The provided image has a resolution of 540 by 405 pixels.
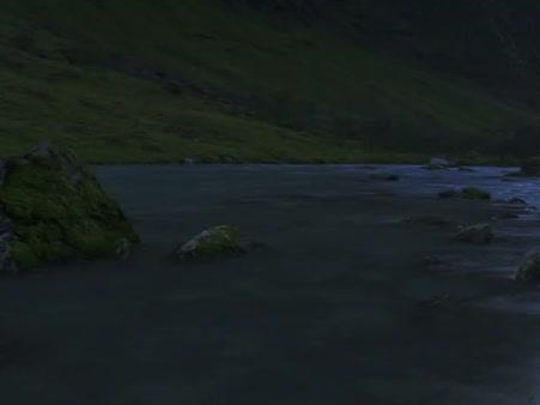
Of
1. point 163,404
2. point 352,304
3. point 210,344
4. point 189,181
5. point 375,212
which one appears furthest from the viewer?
point 189,181

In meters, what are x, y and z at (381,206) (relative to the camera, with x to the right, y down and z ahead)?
(7.75, 0.29, 48.63)

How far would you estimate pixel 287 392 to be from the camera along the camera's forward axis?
13.7m

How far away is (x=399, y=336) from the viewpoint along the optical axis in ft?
57.5

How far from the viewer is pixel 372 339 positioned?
17.3m

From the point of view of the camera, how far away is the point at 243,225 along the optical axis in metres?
37.6

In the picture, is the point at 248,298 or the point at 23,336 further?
the point at 248,298

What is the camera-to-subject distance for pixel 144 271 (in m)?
25.2

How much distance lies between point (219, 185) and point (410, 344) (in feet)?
154

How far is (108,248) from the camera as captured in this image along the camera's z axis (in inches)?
1086

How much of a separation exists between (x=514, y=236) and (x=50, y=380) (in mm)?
26030

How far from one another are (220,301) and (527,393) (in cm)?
1028

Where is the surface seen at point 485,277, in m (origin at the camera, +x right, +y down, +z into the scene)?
(7.62, 2.65, 24.25)

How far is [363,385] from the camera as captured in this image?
551 inches

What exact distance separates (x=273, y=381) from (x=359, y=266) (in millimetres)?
12965

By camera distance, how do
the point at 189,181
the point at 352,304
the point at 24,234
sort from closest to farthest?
the point at 352,304 → the point at 24,234 → the point at 189,181

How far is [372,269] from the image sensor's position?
26306 millimetres

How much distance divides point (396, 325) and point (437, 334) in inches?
52.7

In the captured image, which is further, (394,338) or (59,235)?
(59,235)

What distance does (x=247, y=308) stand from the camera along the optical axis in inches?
800

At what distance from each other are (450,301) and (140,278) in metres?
10.2

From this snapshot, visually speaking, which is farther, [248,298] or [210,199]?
[210,199]

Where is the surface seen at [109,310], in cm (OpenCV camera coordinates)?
(-434, 299, 2013)
